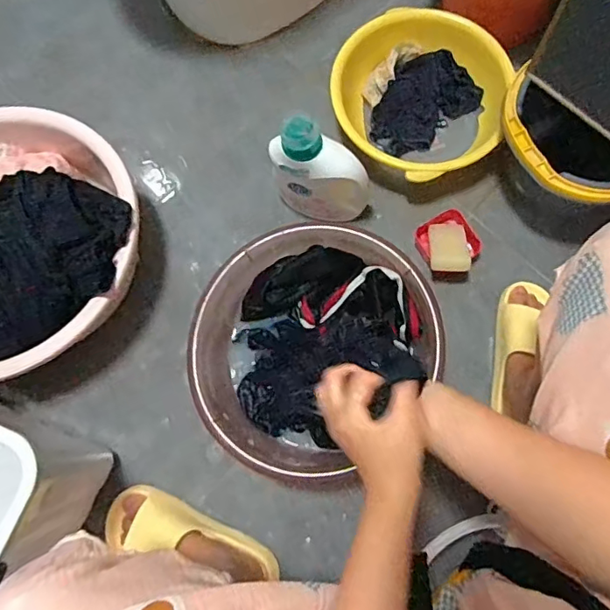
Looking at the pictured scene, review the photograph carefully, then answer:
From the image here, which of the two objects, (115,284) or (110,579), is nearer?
(110,579)

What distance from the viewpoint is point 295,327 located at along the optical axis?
787mm

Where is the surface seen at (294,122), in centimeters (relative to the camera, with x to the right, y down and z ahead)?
(-1.2, -23.1, 63.1)

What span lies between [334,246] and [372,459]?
0.382 m

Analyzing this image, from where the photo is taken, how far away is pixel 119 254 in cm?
72.0

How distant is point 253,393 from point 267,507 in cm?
15.6

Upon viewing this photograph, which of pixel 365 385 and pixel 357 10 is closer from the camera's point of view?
pixel 365 385

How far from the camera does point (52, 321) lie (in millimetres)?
717

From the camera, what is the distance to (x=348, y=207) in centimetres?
79.8

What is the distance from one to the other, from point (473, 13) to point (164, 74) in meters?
0.568

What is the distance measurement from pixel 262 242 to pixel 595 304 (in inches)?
18.86

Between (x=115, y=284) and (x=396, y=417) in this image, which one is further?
(x=115, y=284)

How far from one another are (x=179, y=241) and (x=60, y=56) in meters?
0.468

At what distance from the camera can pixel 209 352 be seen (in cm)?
73.8

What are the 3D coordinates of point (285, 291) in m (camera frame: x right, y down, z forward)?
(-0.026, -0.023, 0.782)

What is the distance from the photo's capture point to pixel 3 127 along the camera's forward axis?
0.815 meters

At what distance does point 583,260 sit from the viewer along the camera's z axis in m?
0.399

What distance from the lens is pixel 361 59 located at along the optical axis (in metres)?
0.807

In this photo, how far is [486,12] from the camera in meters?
0.782

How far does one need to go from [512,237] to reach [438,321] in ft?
0.805

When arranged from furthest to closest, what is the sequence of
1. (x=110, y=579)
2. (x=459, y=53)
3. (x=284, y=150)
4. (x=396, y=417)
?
(x=459, y=53)
(x=284, y=150)
(x=396, y=417)
(x=110, y=579)

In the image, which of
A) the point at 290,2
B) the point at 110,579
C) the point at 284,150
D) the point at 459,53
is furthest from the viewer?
the point at 290,2

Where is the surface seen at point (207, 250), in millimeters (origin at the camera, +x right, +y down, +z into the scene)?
(-158, -95, 882)
